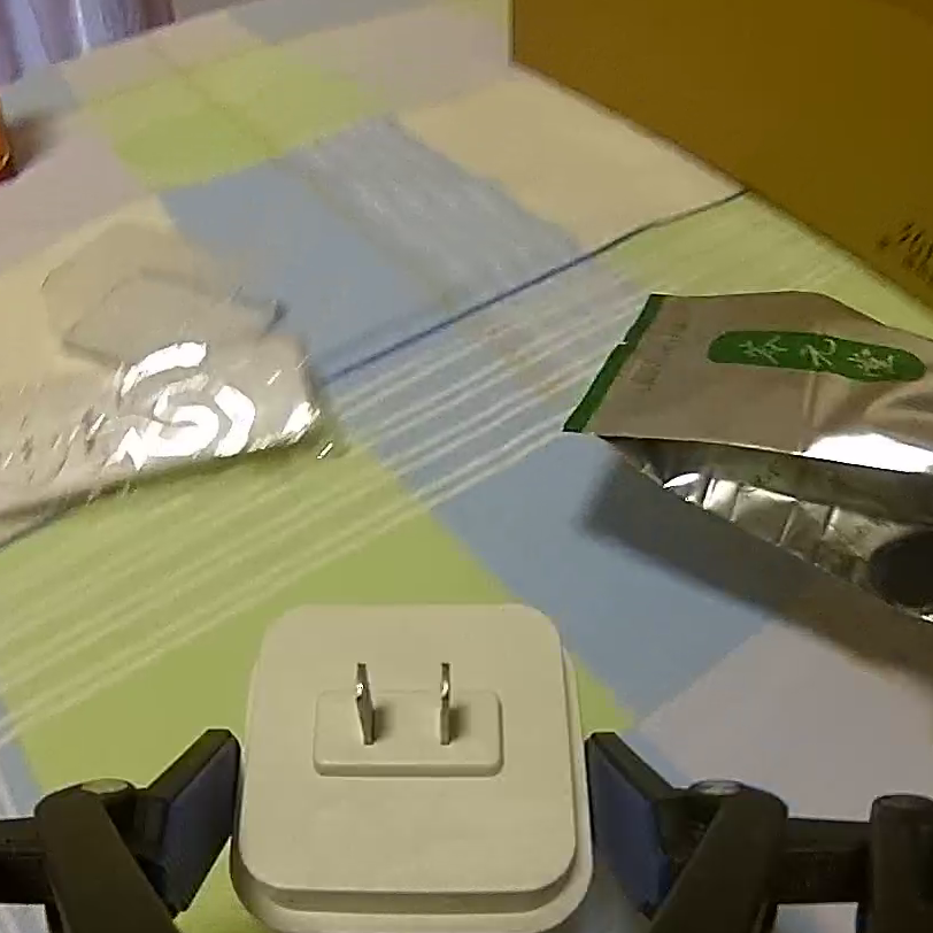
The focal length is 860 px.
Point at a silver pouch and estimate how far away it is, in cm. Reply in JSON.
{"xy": [834, 417], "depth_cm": 20.0}
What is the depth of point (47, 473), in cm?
27.8
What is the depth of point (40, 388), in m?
0.295
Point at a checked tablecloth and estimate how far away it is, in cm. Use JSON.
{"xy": [87, 635], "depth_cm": 25.2}
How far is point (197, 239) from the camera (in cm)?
37.9
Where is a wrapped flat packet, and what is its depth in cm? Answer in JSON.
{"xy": [122, 429], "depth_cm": 28.3}
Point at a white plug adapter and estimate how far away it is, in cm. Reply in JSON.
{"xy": [409, 750], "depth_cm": 13.5}
